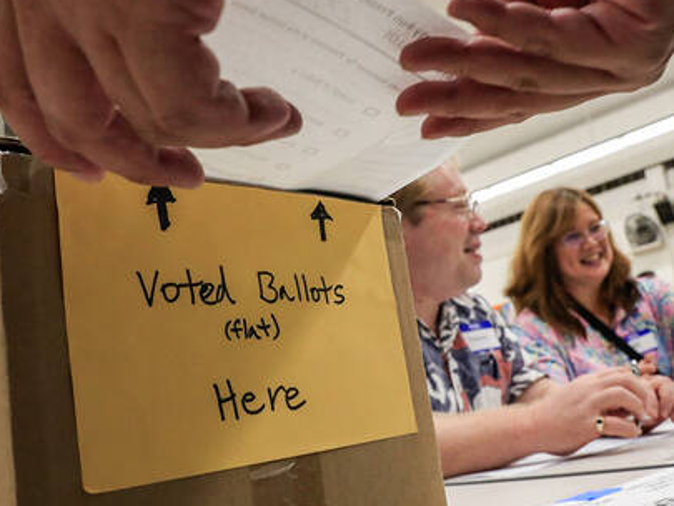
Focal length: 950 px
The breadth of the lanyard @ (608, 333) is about 0.02 m.
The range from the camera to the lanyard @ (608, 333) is 1.92 m.
